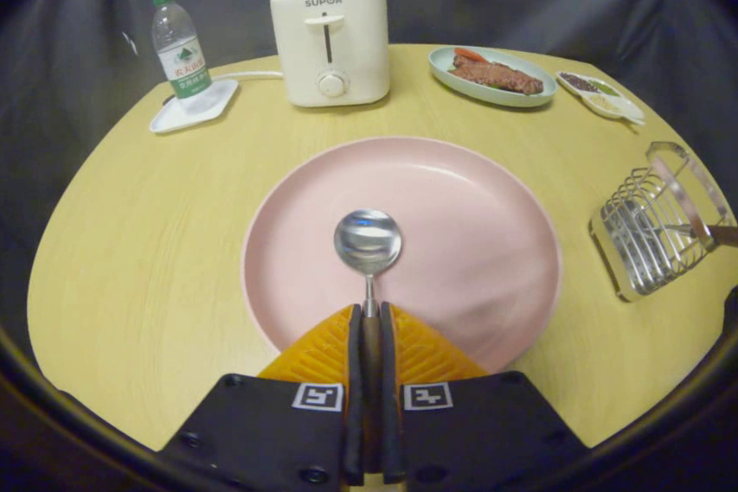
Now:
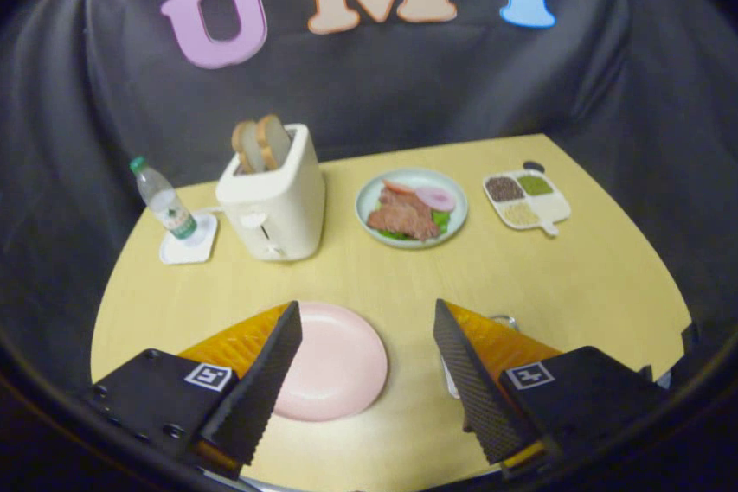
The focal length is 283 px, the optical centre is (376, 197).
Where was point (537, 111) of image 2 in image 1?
[587, 41]
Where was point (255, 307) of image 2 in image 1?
[290, 161]
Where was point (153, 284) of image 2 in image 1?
[134, 162]
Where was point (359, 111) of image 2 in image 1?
[415, 5]
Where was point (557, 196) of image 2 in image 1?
[627, 102]
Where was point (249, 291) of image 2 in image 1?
[281, 145]
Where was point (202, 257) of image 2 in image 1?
[212, 116]
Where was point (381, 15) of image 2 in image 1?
out of view
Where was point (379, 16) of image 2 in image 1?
out of view
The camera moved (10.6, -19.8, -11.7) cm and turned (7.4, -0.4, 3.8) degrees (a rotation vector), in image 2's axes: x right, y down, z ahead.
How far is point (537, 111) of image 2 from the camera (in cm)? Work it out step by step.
In image 1: (587, 41)
Lens distortion: too large to triangulate
Estimated depth ≈ 69.5 cm
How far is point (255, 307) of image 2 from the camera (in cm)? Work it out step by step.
In image 1: (290, 161)
Lens distortion: too large to triangulate
Estimated depth ≈ 38.5 cm
